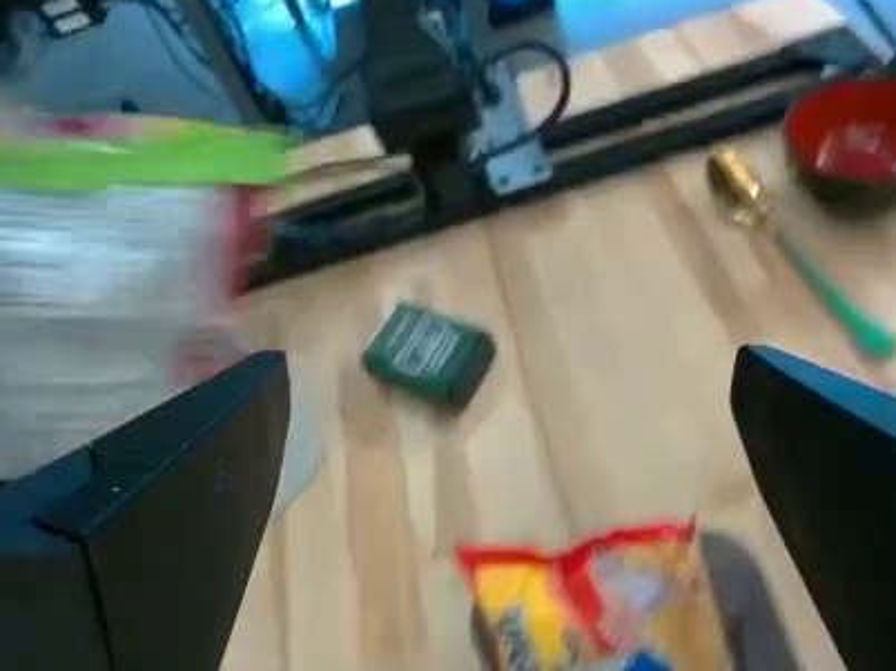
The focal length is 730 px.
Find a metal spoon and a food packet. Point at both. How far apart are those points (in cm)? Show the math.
Metal spoon: at (738, 192), depth ≈ 56.0 cm
Food packet: at (593, 607), depth ≈ 32.0 cm
Difference across the image ≈ 26.0 cm
Depth difference = 56.0 − 32.0 = 24.0 cm
Total distance = √(difference across the image² + depth difference²) = √(26.0² + 24.0²) = 35.4 cm
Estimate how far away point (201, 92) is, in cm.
256.5
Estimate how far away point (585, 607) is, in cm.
32.0
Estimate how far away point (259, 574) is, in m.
0.475
